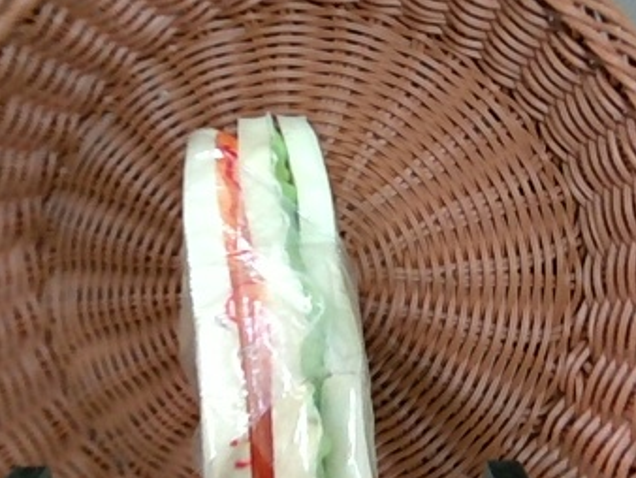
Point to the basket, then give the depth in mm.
(539, 159), 281 millimetres
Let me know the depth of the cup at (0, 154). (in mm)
can't see any cup
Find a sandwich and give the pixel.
(271, 347)
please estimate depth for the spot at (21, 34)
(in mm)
260
